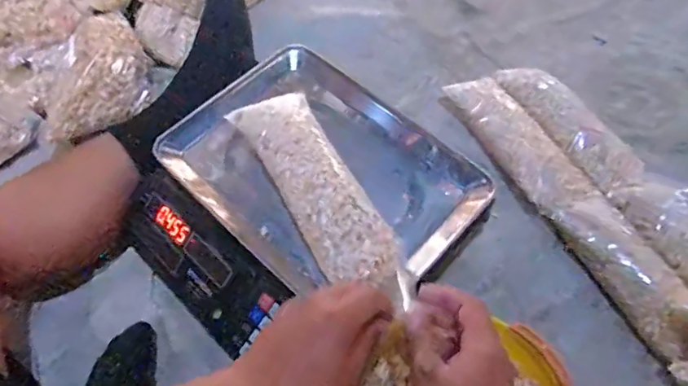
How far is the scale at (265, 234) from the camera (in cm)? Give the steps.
Edge pixels: (189, 311), (406, 116)
Real size ≈ 33.9 cm
Size in pixels = sqrt((406 - 189)^2 + (311 - 116)^2) = 292 px
Focal length ≈ 520 px
Distance from the camera = focal length * real size / size in pixels = 520 * 33.9 / 292 = 60.4 cm
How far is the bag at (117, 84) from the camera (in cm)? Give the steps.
Edge pixels: (45, 133), (140, 43)
Real size ≈ 17.6 cm
Size in pixels = sqrt((140 - 45)^2 + (133 - 43)^2) = 131 px
Distance from the camera = focal length * real size / size in pixels = 520 * 17.6 / 131 = 69.9 cm
